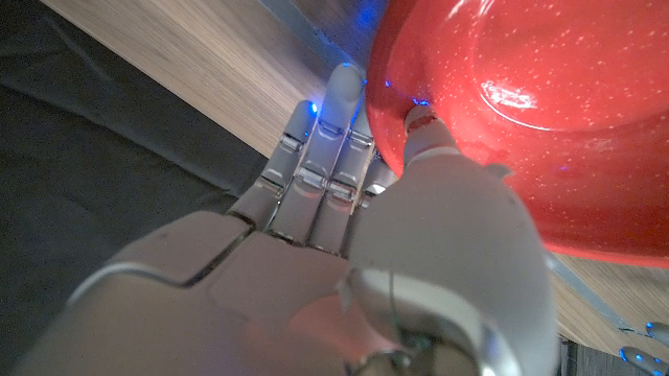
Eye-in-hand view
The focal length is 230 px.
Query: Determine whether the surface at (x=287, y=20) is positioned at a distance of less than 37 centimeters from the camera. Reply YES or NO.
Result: YES.
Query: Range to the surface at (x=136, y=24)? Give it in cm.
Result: 23.4
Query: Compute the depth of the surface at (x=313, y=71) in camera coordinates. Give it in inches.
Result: 7.1
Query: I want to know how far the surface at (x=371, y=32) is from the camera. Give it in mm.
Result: 134
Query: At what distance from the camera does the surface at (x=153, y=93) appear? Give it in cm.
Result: 33.4
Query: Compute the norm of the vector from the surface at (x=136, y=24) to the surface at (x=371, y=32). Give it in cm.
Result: 25.5
